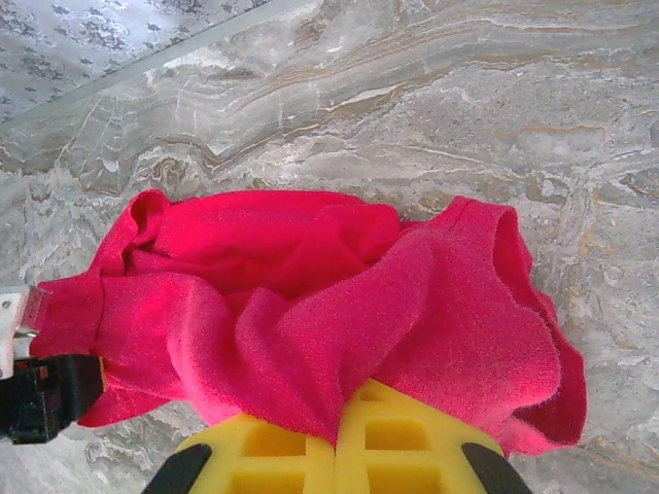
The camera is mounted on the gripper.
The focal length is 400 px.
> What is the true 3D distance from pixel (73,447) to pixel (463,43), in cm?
Looks like 56.7 centimeters.
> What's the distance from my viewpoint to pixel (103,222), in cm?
46.6 centimeters.
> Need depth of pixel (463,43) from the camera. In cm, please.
Looks like 30.6 centimeters.
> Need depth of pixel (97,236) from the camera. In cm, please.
Depth: 46.8 centimeters.
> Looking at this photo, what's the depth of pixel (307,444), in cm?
About 6.6 centimeters from the camera.
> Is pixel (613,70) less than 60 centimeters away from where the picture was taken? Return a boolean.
true
